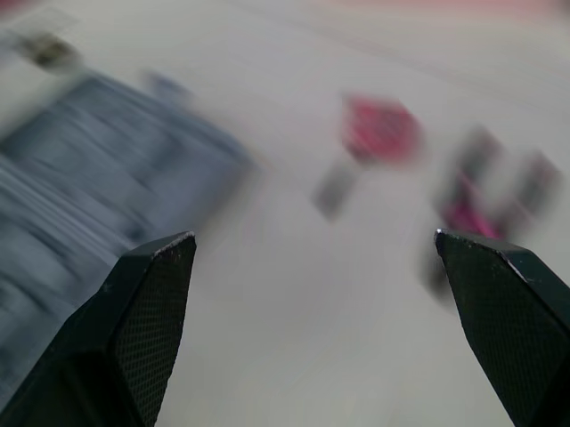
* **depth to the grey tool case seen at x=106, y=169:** 0.277 m.
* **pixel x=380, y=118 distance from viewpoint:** 0.307 m.
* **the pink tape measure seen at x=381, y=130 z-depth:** 0.300 m.
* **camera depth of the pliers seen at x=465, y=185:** 0.267 m.
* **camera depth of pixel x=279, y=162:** 0.286 m.
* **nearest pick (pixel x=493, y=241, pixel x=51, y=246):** Pixel x=493, y=241.
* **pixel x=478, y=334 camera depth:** 0.082 m.
